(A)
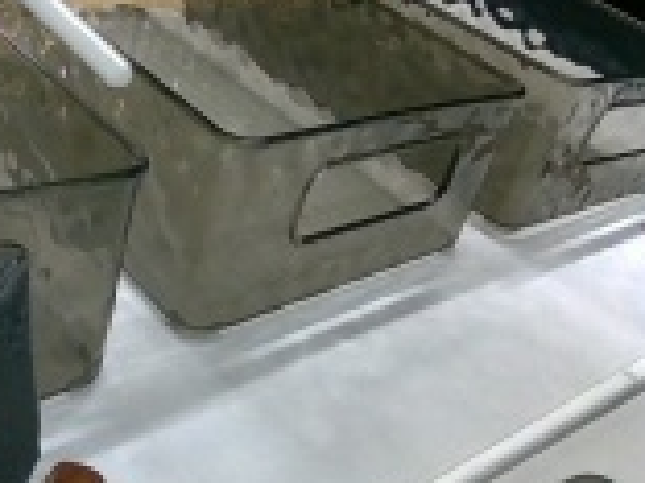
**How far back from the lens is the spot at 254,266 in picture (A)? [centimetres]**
As far as I can tell, the spot at 254,266 in picture (A) is 30 cm from the camera.

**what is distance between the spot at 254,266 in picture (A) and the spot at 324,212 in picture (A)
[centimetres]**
distance from the spot at 254,266 in picture (A) to the spot at 324,212 in picture (A) is roughly 9 cm

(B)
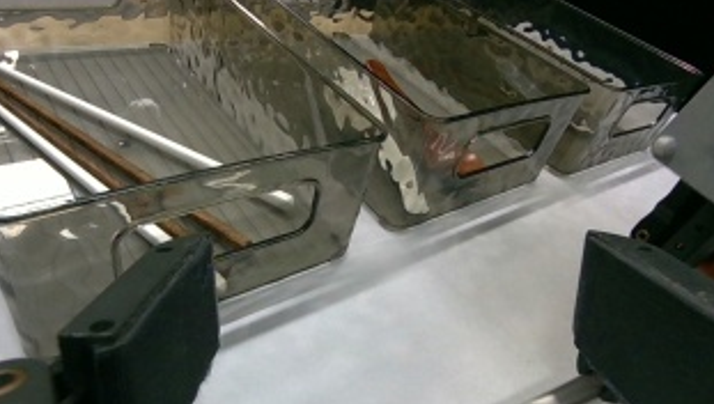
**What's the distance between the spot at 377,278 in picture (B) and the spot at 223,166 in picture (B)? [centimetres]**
distance from the spot at 377,278 in picture (B) to the spot at 223,166 in picture (B) is roughly 11 cm

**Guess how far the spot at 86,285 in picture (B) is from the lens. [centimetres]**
The depth of the spot at 86,285 in picture (B) is 17 cm.

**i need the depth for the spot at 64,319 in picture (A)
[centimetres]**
Measured from the camera, the spot at 64,319 in picture (A) is 24 cm away.

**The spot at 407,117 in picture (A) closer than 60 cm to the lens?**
yep

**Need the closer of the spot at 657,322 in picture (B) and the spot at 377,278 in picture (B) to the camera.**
The nearer to the camera, of the spot at 657,322 in picture (B) and the spot at 377,278 in picture (B), is the spot at 657,322 in picture (B).

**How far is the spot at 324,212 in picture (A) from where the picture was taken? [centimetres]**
The camera depth at the spot at 324,212 in picture (A) is 38 cm.

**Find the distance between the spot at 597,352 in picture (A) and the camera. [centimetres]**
The range from the camera to the spot at 597,352 in picture (A) is 36 cm.

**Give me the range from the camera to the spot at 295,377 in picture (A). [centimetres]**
Relative to the camera, the spot at 295,377 in picture (A) sits at a depth of 30 cm.

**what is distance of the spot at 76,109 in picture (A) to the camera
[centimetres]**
The camera's distance to the spot at 76,109 in picture (A) comes out to 25 cm.

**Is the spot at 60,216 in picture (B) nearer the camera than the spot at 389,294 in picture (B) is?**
yep

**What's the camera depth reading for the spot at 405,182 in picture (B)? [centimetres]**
The spot at 405,182 in picture (B) sits 27 cm from the camera.

